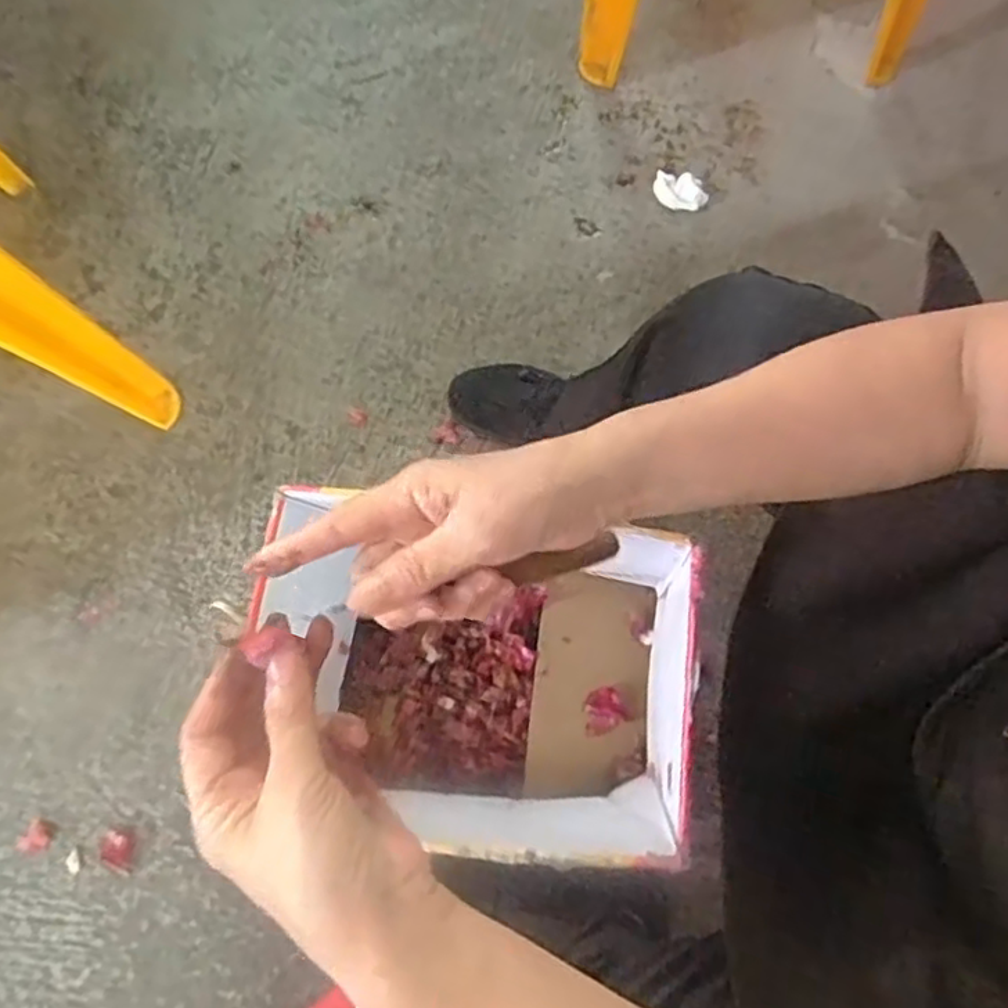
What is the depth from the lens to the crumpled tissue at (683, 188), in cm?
97.1
